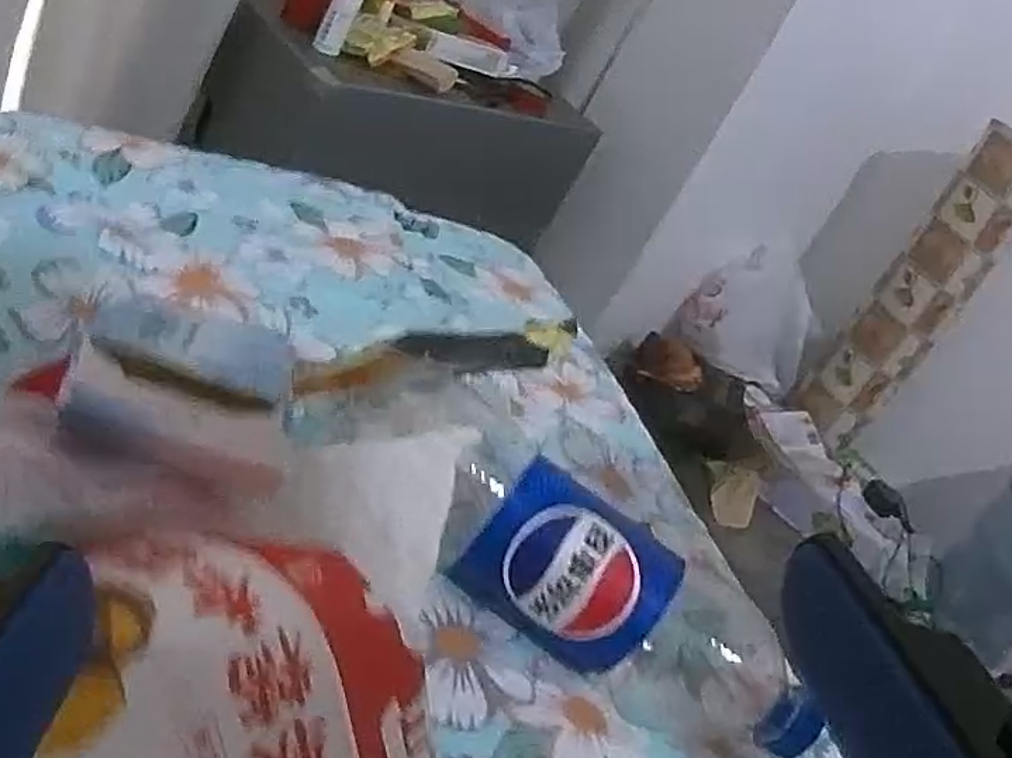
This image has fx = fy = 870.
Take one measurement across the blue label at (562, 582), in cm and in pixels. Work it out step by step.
Physical size ~ 6.0 cm
Edges: (527, 633), (614, 509)
Size in the image = sqrt((614 - 527)**2 + (633 - 509)**2) = 151 px
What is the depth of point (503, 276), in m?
0.616
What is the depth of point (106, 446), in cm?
22.0
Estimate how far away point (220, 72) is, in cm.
119.5
